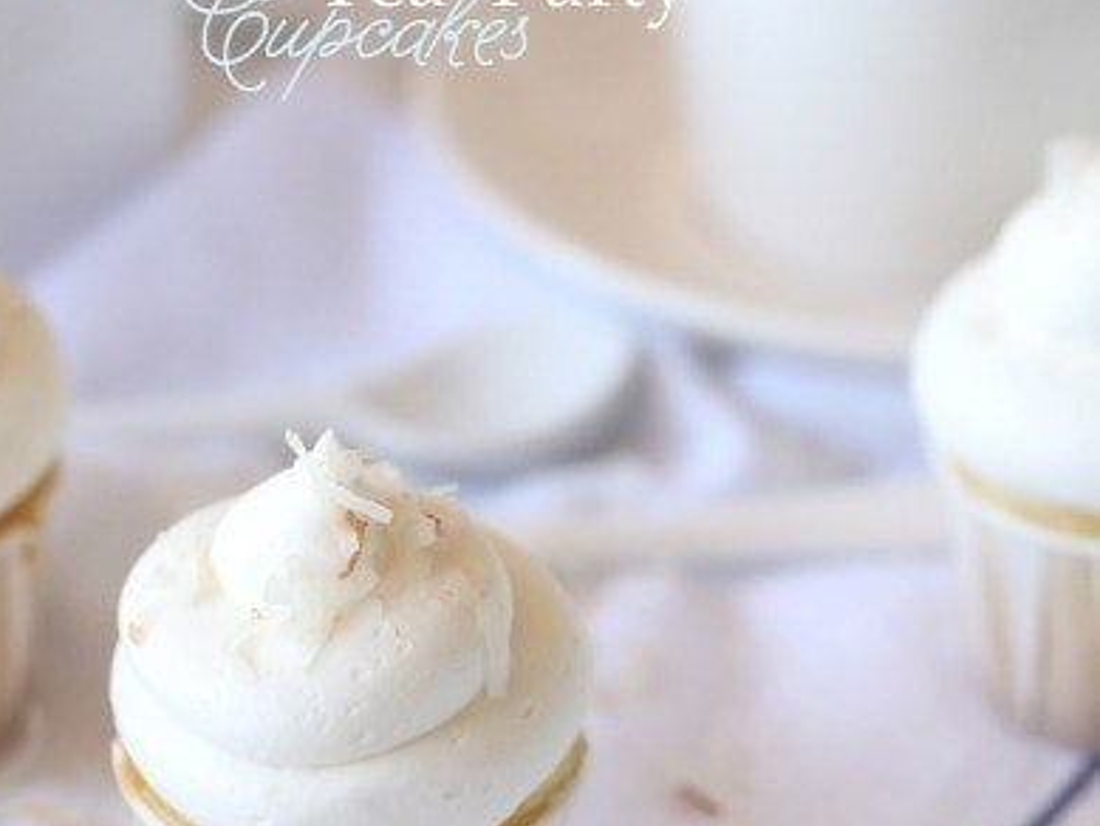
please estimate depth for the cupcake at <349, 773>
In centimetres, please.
52.3
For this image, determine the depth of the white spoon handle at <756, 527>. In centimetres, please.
61.9
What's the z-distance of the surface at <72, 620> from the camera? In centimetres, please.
60.8
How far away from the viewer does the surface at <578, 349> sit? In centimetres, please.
64.9
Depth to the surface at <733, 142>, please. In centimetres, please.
65.2
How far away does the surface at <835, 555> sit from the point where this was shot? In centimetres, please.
61.8
